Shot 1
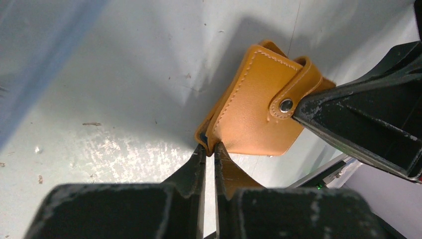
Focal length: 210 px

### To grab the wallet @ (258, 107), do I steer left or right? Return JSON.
{"result": "right"}

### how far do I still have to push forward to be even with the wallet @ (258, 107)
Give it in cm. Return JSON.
{"result_cm": 1.0}

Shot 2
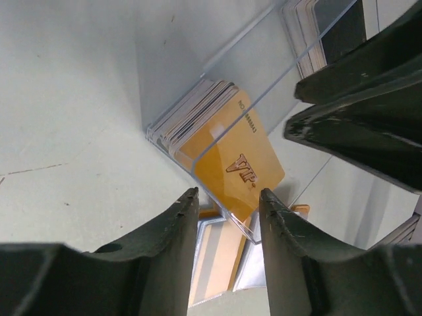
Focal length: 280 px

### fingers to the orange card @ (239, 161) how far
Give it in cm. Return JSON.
{"result_cm": 4.3}

